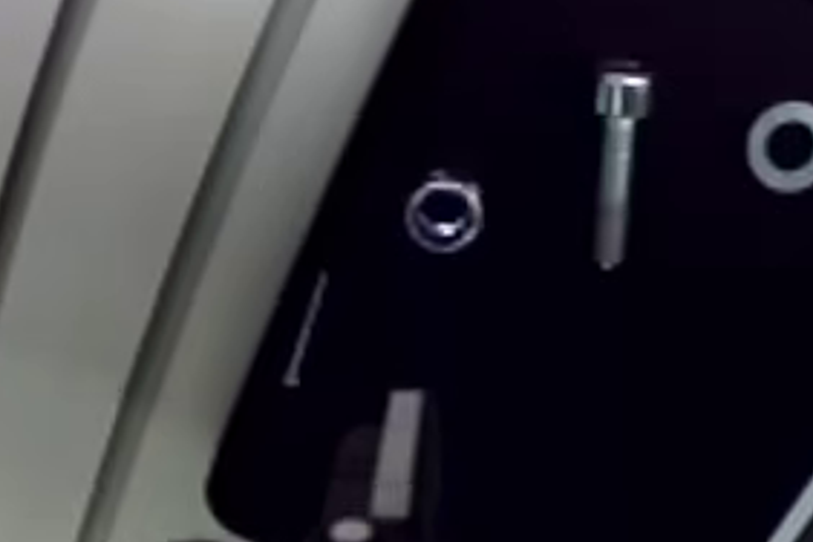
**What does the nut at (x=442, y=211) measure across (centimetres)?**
Looks like 1.9 centimetres.

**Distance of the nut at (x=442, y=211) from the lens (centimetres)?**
Roughly 26.6 centimetres.

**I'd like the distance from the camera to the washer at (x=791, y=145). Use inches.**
10.5 inches from the camera.

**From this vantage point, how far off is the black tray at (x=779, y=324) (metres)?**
Somewhere near 0.285 metres.

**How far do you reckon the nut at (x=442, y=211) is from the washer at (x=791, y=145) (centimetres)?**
About 8.8 centimetres.

